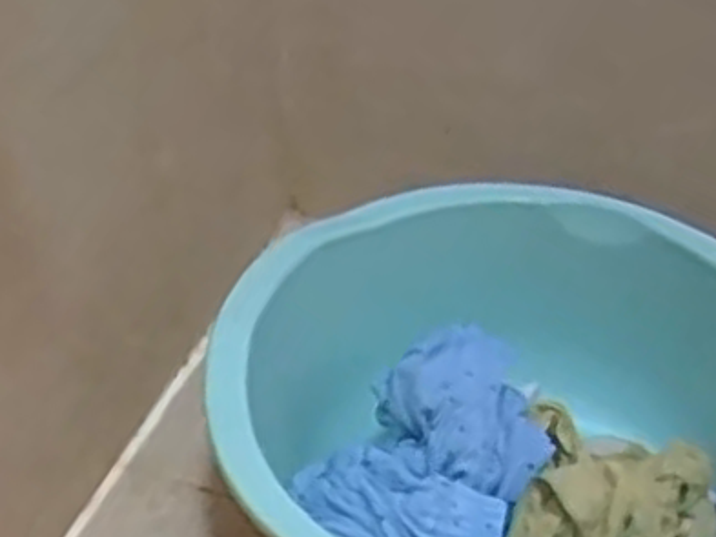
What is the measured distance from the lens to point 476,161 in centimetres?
99.1

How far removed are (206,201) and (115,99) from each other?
0.526 ft

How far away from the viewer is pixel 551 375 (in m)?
0.864

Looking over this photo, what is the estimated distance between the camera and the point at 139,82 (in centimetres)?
76.7

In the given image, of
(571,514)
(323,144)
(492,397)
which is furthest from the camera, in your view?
(323,144)

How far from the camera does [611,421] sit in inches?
33.53

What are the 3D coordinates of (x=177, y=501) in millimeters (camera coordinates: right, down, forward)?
(-127, 165, 825)

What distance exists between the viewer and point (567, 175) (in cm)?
97.6

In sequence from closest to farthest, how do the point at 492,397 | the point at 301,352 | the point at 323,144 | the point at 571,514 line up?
1. the point at 571,514
2. the point at 492,397
3. the point at 301,352
4. the point at 323,144

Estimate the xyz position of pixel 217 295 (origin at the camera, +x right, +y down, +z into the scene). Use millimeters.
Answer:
(-111, 22, 931)

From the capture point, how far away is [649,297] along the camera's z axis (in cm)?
80.9

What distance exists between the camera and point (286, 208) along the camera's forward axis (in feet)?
3.380

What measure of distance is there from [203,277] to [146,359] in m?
0.089

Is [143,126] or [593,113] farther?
[593,113]

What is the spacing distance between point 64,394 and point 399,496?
0.768 feet

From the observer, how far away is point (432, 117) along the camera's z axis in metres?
0.956

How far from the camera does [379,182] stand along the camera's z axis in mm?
1018

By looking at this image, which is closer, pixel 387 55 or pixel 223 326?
pixel 223 326

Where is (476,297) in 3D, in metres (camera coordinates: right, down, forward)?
(0.088, 0.022, 0.861)

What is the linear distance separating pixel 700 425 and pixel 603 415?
7.3 centimetres

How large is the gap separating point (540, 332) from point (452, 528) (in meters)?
0.234

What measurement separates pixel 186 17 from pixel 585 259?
324 millimetres

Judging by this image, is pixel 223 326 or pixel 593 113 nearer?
pixel 223 326
